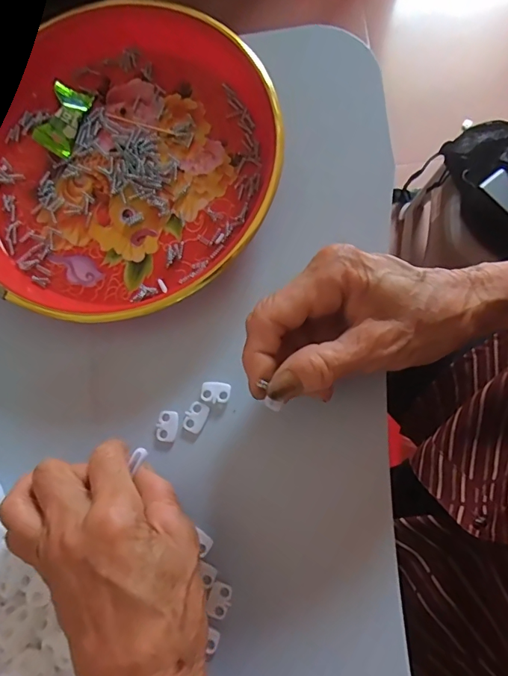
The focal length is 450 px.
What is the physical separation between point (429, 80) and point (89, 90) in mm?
1629

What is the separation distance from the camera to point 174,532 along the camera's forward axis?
22.1 centimetres

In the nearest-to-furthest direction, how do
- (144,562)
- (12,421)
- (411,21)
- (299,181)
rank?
(144,562), (12,421), (299,181), (411,21)

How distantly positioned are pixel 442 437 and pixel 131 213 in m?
0.324

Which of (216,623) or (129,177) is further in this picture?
(129,177)

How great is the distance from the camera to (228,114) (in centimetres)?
30.8

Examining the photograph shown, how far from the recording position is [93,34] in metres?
0.317

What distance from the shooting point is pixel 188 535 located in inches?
8.85

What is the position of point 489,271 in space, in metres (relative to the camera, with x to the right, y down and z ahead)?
(0.118, -0.033, 0.223)

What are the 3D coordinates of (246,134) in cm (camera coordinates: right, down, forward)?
(-0.5, -13.8, 30.2)

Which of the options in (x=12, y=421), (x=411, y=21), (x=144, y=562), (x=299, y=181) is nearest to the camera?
(x=144, y=562)

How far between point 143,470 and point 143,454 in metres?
0.013

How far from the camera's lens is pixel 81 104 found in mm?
314

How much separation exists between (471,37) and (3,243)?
165.8 cm

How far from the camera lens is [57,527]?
204mm

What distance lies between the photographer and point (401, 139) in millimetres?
1711

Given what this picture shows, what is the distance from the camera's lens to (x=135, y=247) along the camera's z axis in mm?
298

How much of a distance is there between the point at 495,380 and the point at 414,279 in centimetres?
23.1

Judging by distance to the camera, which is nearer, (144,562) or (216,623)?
(144,562)

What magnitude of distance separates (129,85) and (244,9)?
4.853ft

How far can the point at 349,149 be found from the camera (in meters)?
0.356

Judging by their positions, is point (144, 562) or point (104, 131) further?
point (104, 131)

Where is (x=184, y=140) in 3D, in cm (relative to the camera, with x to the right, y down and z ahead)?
(-4.7, -13.6, 30.7)
